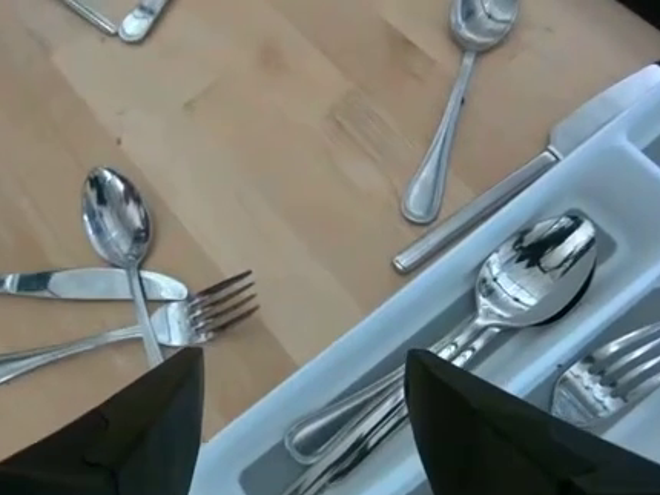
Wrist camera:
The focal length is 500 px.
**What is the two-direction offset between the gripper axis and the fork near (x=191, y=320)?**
4.9 cm to the left / 6.3 cm down

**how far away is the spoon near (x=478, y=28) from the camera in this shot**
30.0 cm

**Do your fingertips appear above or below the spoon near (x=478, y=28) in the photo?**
below

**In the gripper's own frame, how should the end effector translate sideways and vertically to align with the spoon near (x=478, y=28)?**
12.1 cm to the right / 9.3 cm up

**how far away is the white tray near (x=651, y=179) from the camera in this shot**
22.9 cm

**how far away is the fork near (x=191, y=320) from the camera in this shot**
27.7 cm

